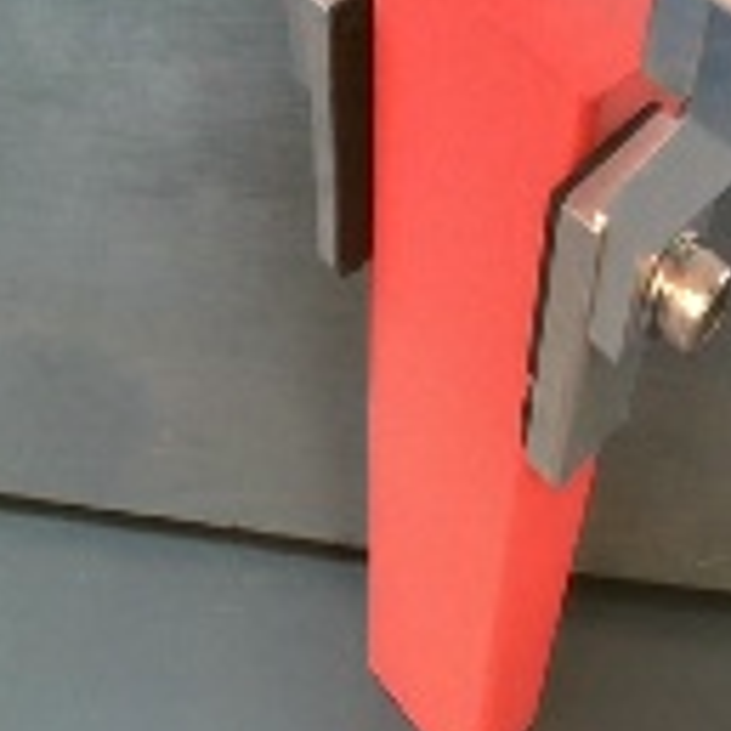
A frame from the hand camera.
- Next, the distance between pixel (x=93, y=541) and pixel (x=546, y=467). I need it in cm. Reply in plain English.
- 17.3 cm
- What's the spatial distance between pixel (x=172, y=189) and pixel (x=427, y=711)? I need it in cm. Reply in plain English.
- Close to 12.8 cm.
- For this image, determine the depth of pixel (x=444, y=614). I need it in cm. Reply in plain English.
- It's roughly 18.7 cm from the lens.
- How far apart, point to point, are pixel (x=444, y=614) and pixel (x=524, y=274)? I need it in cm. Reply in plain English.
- I get 7.7 cm.
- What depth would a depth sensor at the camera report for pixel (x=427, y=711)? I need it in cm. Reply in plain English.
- About 21.4 cm.
